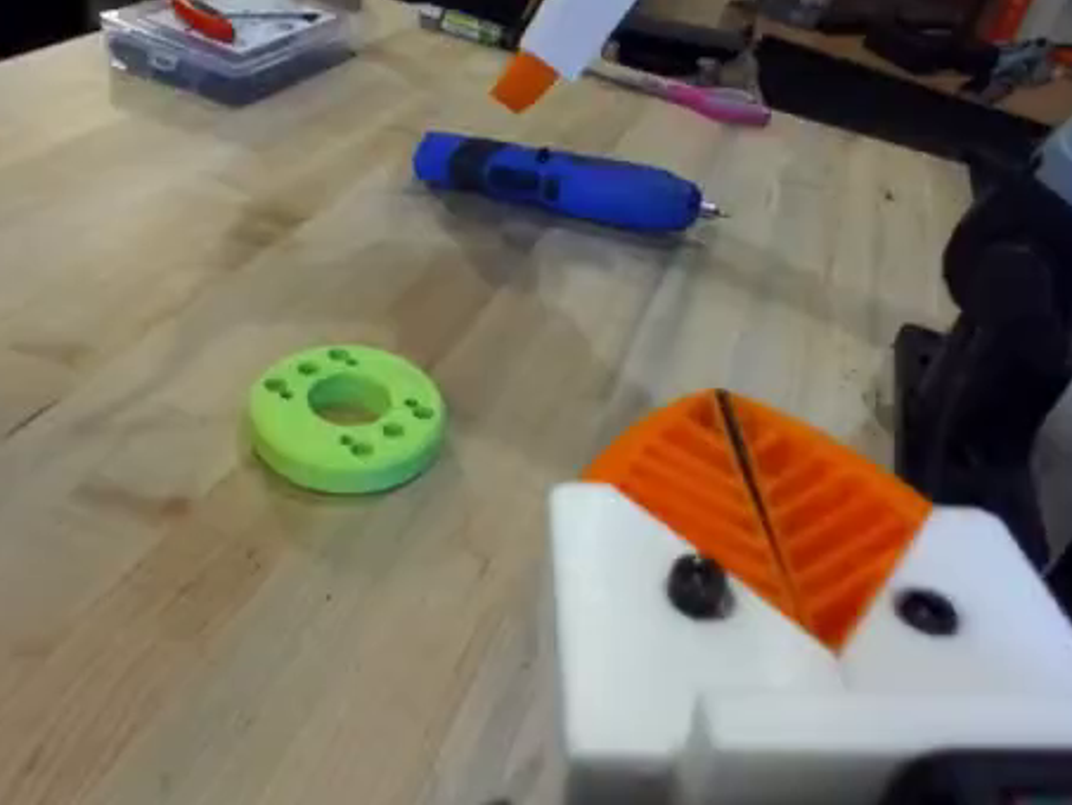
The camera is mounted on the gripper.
<question>1.4 inches of clearance, enough for the green disc @ (344, 403)? Write 1 for yes and 0 for no.</question>
<answer>0</answer>
<question>Camera-to-green disc @ (344, 403) range? Give it in inches. Just the number.</question>
<answer>16.6</answer>
